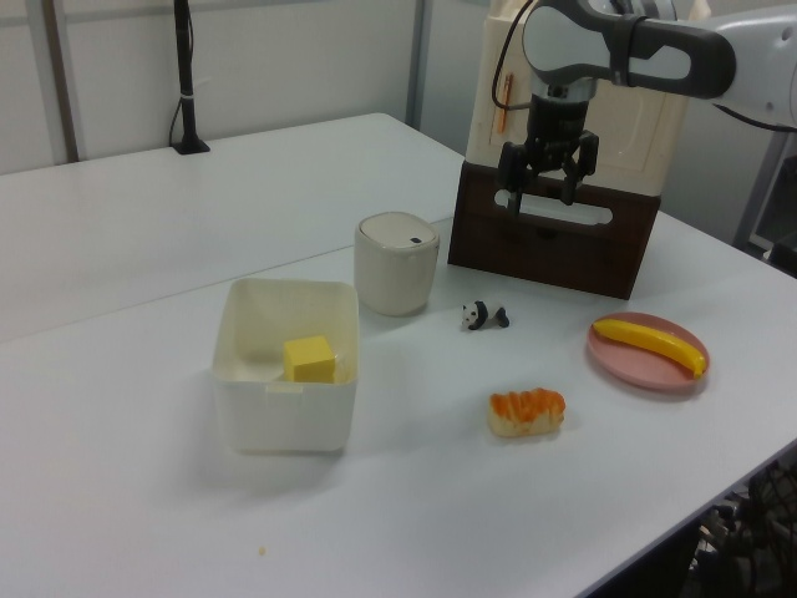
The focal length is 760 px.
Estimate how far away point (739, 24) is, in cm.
68.1
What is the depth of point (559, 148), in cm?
103.3
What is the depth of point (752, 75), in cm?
67.5
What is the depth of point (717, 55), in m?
0.68
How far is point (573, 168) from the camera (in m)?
1.06
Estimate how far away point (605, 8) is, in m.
0.81
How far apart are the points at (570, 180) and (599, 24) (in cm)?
34.4
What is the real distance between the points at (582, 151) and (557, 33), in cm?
30.1
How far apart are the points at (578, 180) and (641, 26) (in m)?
0.36
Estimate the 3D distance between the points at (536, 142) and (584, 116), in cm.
7.0
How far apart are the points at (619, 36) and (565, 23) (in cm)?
6.8
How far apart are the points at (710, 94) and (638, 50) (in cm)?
8.2
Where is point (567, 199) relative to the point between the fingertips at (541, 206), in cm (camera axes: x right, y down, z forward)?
4.0, -1.0, 1.1
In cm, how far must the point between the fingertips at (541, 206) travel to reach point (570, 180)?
5.6
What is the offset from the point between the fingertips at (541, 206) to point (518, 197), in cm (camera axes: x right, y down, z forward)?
-3.9, -0.7, -4.0
